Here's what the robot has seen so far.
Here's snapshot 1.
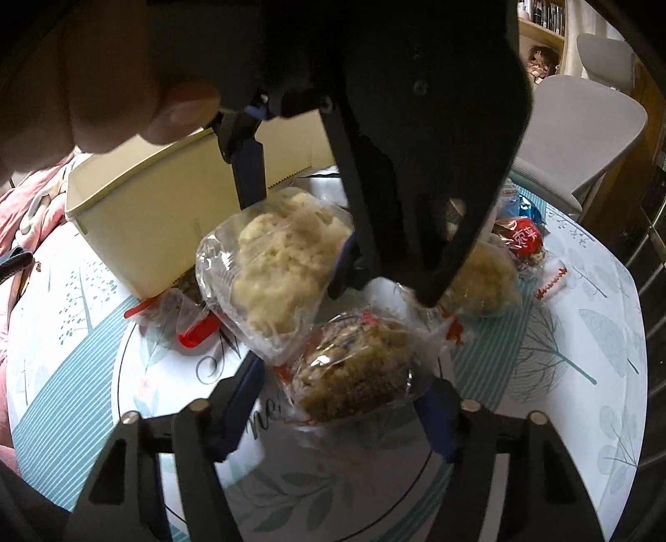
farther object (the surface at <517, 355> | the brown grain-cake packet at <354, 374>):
surface at <517, 355>
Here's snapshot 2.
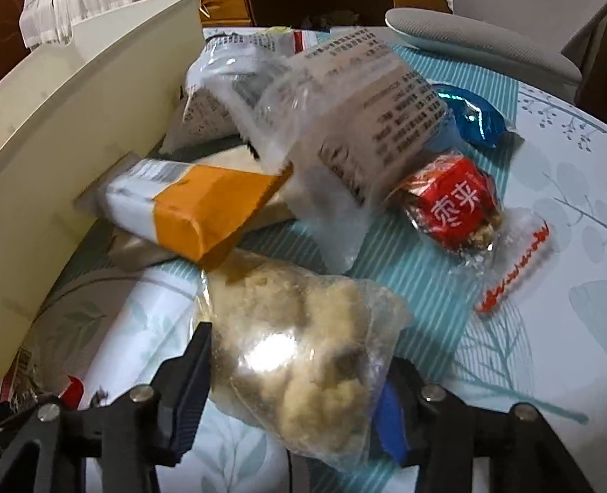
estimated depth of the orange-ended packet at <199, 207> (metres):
0.12
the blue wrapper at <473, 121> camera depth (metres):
0.17
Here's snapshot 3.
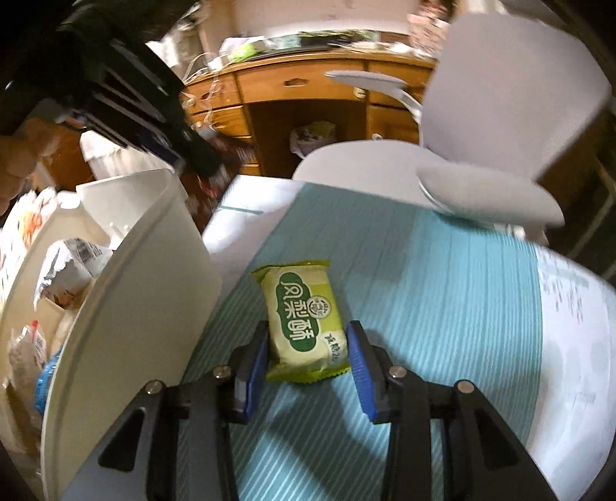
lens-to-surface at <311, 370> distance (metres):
0.11
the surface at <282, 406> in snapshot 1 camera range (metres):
0.11
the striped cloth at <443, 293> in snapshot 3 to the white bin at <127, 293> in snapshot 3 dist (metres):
0.18
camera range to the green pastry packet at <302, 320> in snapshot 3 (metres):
0.12
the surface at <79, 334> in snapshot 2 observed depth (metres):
0.15
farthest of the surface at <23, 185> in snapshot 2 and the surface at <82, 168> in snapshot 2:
surface at <82, 168> in snapshot 2
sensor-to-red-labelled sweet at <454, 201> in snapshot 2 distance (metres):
0.14
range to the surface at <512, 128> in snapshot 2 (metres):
0.20
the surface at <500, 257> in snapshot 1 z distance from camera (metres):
0.14
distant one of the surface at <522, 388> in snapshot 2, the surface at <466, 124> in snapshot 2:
surface at <466, 124> in snapshot 2
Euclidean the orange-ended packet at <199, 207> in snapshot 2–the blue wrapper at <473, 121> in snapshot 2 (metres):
0.16
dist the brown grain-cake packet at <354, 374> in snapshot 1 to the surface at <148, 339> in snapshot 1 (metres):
0.13
